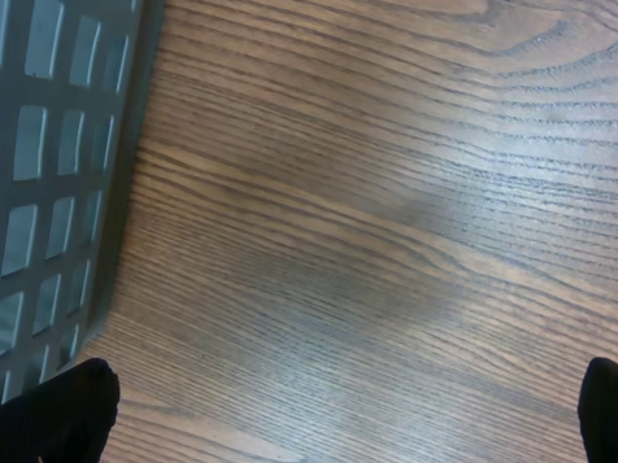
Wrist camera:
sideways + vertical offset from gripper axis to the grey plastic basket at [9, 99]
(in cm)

Left 10.4 cm, then up 5.3 cm.

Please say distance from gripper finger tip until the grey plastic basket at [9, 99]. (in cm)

Roughly 13.4 cm.

